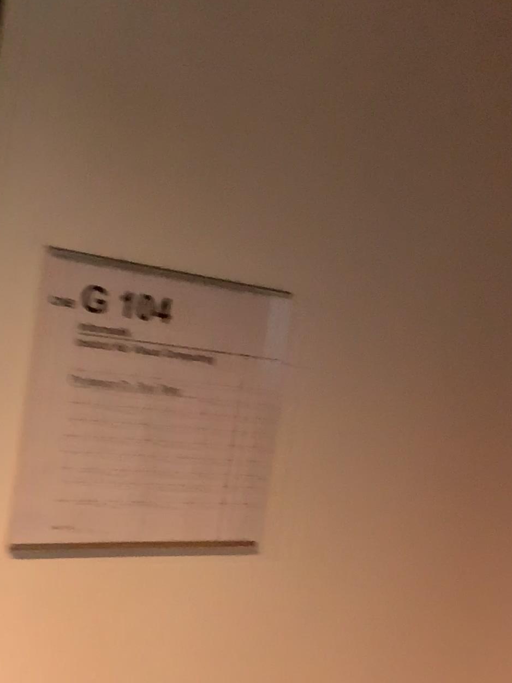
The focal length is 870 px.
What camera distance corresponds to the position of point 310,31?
72 cm

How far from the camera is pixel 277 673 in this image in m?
0.76

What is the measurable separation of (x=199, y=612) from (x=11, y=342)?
0.90 ft

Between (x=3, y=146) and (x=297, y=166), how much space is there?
0.24 m

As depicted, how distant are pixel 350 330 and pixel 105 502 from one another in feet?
0.87

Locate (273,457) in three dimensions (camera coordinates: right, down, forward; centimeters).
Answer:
(1, 10, 73)

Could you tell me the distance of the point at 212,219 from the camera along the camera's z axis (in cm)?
68

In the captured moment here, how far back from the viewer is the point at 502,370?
2.90 feet

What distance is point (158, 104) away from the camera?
647 millimetres

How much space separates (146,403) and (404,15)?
0.41 m

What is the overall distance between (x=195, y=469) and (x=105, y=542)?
91 millimetres

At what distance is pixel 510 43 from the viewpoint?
33.4 inches

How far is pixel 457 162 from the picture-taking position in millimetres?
822

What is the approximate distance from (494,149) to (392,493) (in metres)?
0.34

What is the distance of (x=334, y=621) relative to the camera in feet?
2.59

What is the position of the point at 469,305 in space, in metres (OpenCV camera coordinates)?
(0.21, -0.03, 0.85)

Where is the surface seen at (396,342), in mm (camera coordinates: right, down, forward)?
(128, 1, 797)

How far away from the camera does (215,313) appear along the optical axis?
2.26 ft
